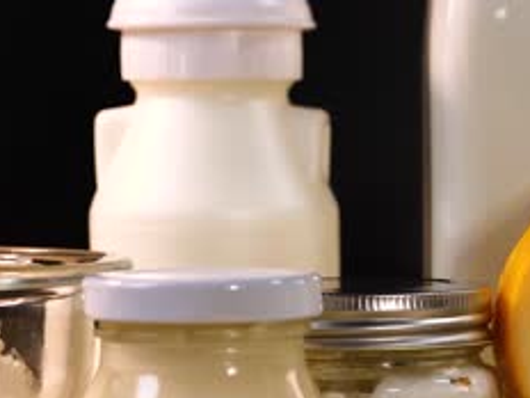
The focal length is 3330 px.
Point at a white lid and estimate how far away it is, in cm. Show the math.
Pixel: (204, 296)
Edge pixels: (87, 296), (320, 296)
Span in pixels = 320 - 87 = 233 px
Actual span: about 6.0 cm
Depth = focal length * actual span / span in pixels = 3330 * 6.0 / 233 = 85.8 cm
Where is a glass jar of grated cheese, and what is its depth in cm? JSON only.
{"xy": [410, 383], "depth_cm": 94.3}
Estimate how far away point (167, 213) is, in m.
1.03
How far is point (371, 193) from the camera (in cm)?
133.1
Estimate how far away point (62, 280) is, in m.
0.92
